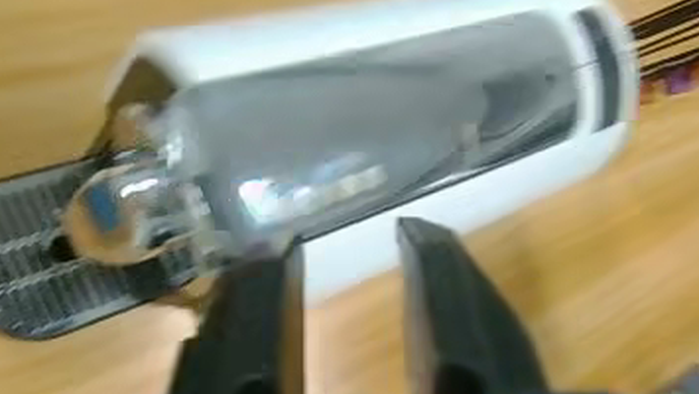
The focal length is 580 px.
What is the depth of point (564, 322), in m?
0.555
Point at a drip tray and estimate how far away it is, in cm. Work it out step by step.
Position in the image: (16, 266)
Edge pixels: (34, 171), (93, 322)
Size in pixels = sqrt((93 - 34)^2 + (322 - 171)^2) = 162 px
Physical size: about 8.3 cm
Distance from the camera = focal length * physical size / size in pixels = 580 * 8.3 / 162 = 29.7 cm
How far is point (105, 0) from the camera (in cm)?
34.2
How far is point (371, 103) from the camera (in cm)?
18.1
